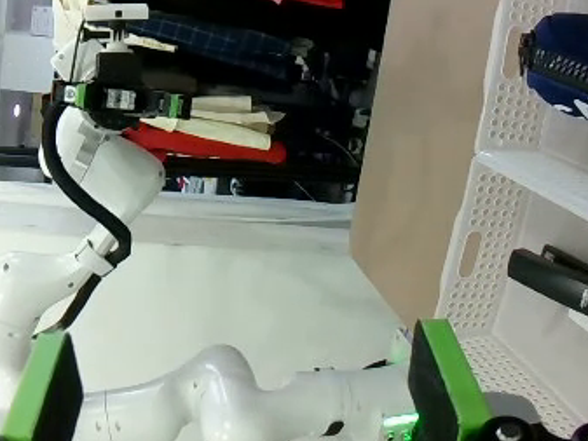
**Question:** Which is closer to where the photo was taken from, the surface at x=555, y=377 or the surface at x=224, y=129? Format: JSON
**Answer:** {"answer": "surface at x=555, y=377"}

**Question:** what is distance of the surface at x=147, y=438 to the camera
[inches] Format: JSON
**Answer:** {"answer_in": 36.6}

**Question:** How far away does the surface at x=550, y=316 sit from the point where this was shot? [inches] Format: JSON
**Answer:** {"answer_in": 23.5}

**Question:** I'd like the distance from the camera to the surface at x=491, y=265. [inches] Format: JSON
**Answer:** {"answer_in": 26.2}

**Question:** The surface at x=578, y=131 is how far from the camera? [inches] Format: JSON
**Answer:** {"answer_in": 22.3}

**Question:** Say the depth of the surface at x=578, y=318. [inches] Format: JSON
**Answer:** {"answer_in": 21.9}

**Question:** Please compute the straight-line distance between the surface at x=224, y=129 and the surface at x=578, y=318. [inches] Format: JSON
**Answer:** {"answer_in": 64.2}

